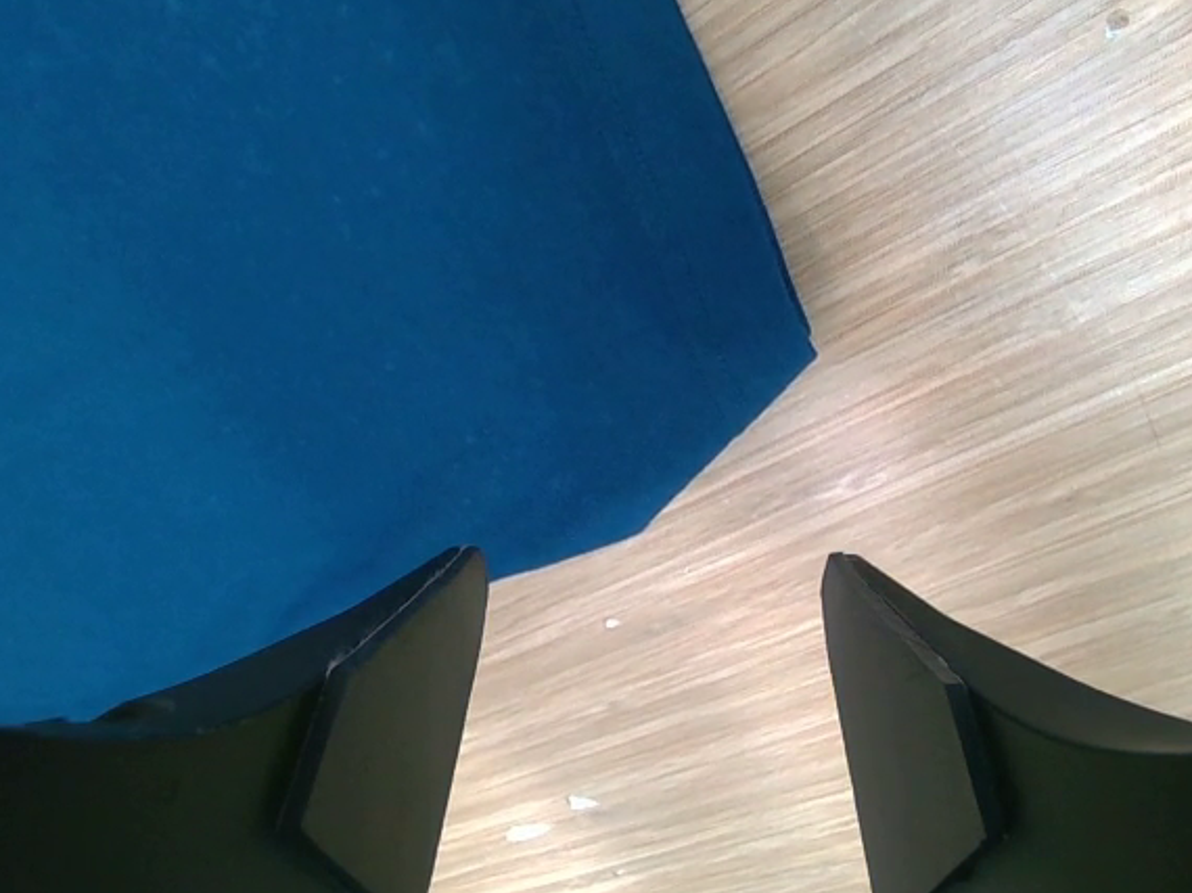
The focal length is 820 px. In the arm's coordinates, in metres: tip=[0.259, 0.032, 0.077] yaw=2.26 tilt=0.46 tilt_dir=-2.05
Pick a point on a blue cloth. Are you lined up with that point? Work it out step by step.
Blue cloth: at (390, 268)
Where the gripper would land: (701, 431)
Offset right in the image ≈ -0.078 m
Offset up in the image ≈ 0.038 m
Image right, in the arm's axes = (cos(yaw), sin(yaw)) = (cos(2.26), sin(2.26)) = (-0.636, 0.772)
Image up, in the arm's axes = (-sin(yaw), cos(yaw)) = (-0.772, -0.636)
Move = offset right * image right + offset up * image up = -0.078 * (-0.636, 0.772) + 0.038 * (-0.772, -0.636) = (0.020, -0.084) m
New position = tip + move = (0.259, 0.032) + (0.020, -0.084) = (0.279, -0.052) m
Length of the move = sqrt(0.020^2 + (-0.084)^2) = 0.086 m
Lined up (within 0.02 m)? 0.086 >= 0.02, so no
